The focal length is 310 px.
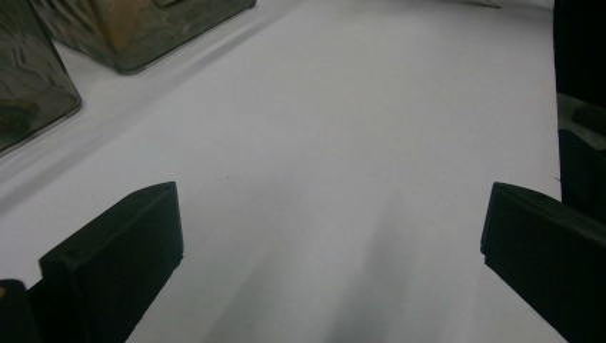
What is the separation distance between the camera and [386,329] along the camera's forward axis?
0.12 meters

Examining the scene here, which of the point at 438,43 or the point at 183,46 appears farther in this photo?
the point at 438,43

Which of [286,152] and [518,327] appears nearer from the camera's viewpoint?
[518,327]

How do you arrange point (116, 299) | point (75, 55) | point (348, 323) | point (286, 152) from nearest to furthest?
point (116, 299) < point (348, 323) < point (286, 152) < point (75, 55)

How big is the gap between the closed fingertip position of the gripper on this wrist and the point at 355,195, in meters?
0.05

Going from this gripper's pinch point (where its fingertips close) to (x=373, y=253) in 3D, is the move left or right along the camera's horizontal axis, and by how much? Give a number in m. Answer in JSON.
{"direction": "right", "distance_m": 0.023}

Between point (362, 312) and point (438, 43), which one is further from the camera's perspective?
point (438, 43)

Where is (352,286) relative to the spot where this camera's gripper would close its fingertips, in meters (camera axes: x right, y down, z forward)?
(0.011, 0.042, 0.019)

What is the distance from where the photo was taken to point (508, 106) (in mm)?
230

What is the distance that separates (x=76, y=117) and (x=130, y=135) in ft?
0.11

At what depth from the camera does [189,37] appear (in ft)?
0.75

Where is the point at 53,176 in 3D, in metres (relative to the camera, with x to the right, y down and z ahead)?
(-0.120, 0.002, 0.148)

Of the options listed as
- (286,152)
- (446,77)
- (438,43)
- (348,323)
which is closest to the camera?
(348,323)

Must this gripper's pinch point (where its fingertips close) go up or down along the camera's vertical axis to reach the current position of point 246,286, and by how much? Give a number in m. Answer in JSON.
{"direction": "down", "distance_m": 0.040}

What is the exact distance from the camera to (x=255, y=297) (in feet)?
0.41

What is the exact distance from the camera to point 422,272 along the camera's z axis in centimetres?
14.0

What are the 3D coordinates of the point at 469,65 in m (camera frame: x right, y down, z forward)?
(0.142, -0.091, 0.263)

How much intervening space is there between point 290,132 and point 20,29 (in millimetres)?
134

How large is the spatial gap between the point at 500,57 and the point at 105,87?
1.041ft

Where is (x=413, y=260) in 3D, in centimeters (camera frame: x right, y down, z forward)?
(5.1, 4.1, 14.3)

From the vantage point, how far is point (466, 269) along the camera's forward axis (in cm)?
14.3

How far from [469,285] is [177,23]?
235 millimetres

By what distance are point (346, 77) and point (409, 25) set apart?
0.12 metres

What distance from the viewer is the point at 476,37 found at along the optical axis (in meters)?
0.30

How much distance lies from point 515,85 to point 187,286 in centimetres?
27.9

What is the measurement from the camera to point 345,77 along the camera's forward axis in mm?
229

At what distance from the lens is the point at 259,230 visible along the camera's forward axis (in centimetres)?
14.3
